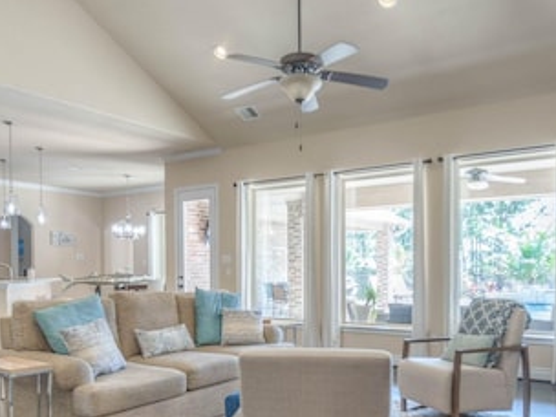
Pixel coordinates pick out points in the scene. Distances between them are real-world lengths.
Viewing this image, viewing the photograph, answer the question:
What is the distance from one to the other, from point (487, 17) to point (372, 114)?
6.23 feet

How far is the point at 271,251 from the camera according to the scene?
311 inches

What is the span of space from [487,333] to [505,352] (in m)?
0.23

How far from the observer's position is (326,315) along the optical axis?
6919 millimetres

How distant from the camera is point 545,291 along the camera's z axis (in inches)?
223

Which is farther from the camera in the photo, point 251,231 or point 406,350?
point 251,231

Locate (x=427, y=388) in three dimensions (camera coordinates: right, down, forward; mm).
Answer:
(1194, 1443, 4011)

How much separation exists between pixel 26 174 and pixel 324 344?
21.9 feet

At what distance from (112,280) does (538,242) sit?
260 inches

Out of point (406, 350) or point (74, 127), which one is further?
point (74, 127)

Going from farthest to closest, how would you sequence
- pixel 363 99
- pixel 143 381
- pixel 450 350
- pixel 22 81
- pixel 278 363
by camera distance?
pixel 363 99 → pixel 22 81 → pixel 450 350 → pixel 143 381 → pixel 278 363

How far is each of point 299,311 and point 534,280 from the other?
10.6 feet

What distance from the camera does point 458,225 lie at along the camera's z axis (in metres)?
6.02

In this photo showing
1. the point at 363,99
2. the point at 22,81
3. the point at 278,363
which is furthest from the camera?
the point at 363,99

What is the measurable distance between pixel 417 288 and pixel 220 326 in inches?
98.3

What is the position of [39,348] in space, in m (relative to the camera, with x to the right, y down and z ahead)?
(-1.76, 1.05, 3.90)

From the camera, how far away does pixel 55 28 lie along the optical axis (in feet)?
18.7

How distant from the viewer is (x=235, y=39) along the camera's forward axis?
19.4ft

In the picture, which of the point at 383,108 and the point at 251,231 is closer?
the point at 383,108

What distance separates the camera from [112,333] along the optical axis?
14.2 feet

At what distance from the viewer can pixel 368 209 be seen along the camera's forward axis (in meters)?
7.01

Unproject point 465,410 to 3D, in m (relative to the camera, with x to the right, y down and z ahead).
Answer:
(1.44, 1.55, 3.81)

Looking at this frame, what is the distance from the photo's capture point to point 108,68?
6.28 m
